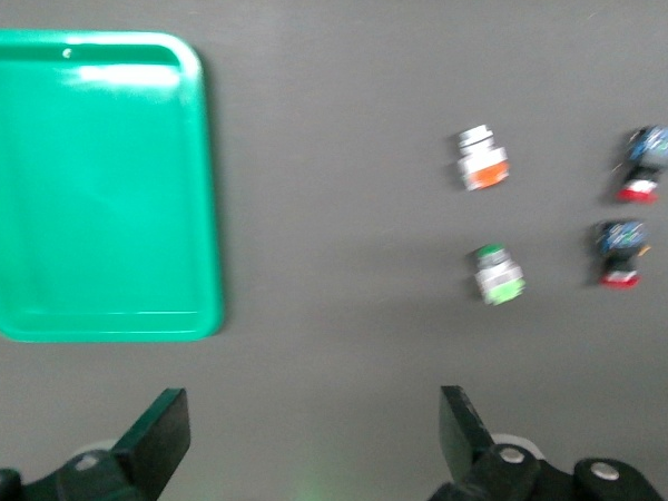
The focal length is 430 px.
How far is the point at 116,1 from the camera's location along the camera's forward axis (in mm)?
439

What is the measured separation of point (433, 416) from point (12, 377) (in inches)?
21.47

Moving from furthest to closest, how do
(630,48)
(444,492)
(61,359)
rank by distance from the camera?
(61,359), (630,48), (444,492)

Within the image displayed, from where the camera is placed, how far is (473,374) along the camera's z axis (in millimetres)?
553

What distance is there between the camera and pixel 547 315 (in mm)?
532

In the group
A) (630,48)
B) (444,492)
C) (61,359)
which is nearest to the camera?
(444,492)

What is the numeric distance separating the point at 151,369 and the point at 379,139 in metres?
0.40

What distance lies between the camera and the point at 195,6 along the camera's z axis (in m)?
0.44

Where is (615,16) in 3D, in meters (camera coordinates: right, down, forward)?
(0.294, -0.245, 0.443)

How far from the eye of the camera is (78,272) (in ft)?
1.68

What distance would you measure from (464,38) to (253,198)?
0.935 ft

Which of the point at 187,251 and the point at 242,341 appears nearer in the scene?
the point at 187,251

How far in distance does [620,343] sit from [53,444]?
0.76 metres

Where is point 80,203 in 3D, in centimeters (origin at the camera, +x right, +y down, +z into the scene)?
(-28.7, -5.4, 49.2)

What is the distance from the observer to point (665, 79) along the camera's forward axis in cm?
45.8

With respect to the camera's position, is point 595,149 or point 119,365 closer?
point 595,149

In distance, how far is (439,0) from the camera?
0.44 m

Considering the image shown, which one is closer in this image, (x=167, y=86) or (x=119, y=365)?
(x=167, y=86)

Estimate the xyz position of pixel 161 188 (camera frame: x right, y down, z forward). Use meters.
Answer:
(-0.193, -0.069, 0.487)

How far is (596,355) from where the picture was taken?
1.792ft

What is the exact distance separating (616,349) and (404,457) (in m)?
0.31

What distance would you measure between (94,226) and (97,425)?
272 mm

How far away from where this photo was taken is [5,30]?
0.43m
